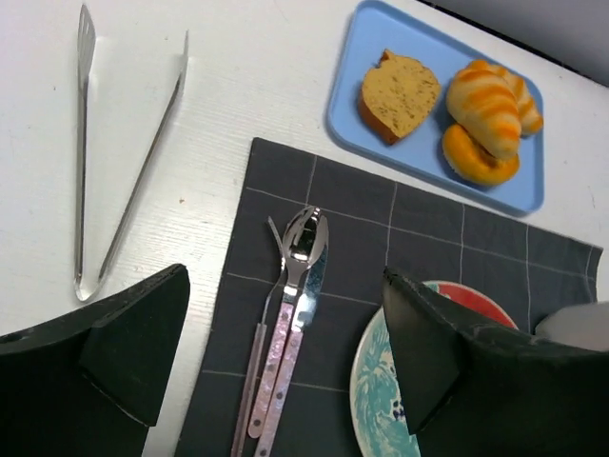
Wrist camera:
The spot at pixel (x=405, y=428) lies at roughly 35 centimeters from the camera.
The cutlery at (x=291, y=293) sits 35 centimeters from the camera.
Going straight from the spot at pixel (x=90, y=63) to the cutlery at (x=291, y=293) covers 30 centimeters.
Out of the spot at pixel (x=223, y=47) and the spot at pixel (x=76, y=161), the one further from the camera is the spot at pixel (x=223, y=47).
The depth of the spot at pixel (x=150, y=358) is 11 centimeters.
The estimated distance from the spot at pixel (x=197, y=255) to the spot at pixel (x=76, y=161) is 14 centimeters.
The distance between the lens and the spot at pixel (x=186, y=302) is 15 centimeters.
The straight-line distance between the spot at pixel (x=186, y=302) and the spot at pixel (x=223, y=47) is 36 centimeters.
